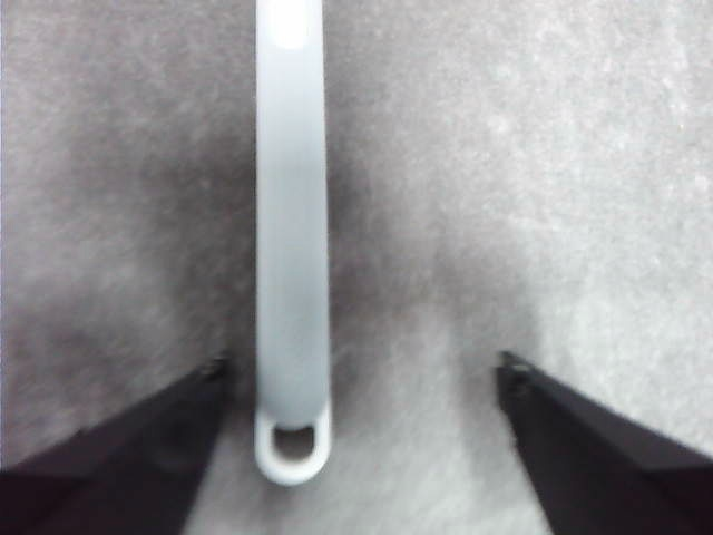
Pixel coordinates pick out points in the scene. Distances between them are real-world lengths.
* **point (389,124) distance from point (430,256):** 4.6 centimeters
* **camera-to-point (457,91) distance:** 17.7 centimeters
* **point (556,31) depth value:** 19.6 centimeters
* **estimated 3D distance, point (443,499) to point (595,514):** 6.2 centimeters
